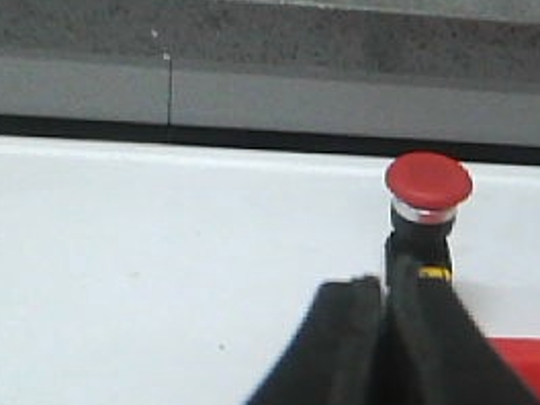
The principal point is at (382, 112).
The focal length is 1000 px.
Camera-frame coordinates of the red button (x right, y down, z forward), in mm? (19, 29, 439)
